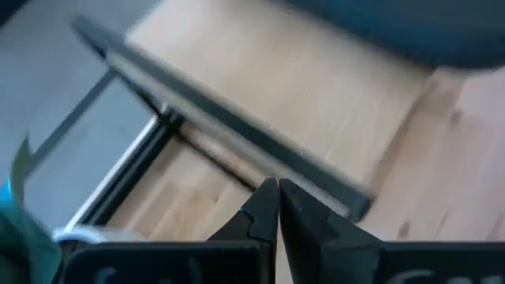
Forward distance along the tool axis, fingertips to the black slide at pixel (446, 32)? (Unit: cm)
5.5 centimetres
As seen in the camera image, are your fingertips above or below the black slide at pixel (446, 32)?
below
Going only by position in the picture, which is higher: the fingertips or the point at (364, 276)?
the fingertips
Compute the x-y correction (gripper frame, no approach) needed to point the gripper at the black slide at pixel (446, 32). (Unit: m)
0.094 metres right and 0.066 metres up
